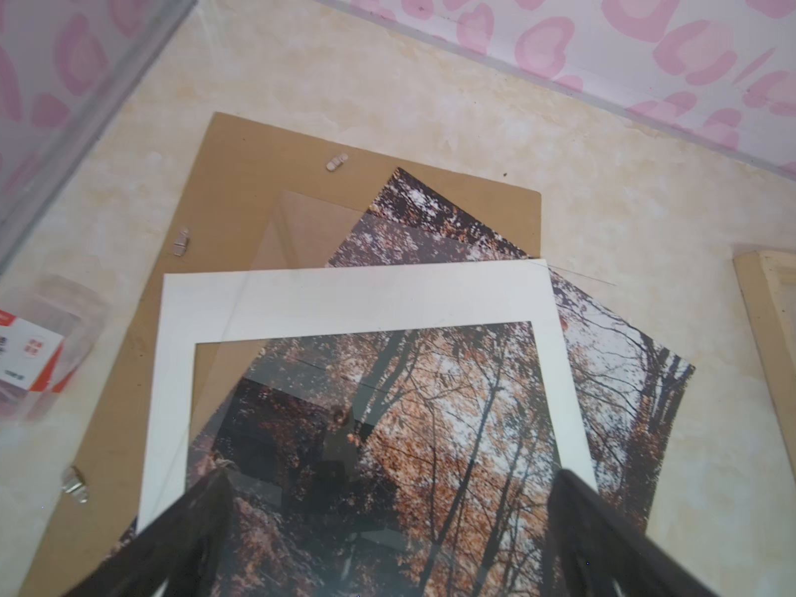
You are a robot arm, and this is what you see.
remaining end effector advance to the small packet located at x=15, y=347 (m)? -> About 0.110 m
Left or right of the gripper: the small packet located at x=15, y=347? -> Left
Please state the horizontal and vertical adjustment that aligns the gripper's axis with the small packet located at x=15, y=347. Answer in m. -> 0.222 m left, then 0.027 m down
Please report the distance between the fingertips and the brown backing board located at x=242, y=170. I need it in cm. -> About 27.3 cm
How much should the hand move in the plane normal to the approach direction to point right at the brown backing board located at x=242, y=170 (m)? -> 0.119 m left, then 0.051 m up
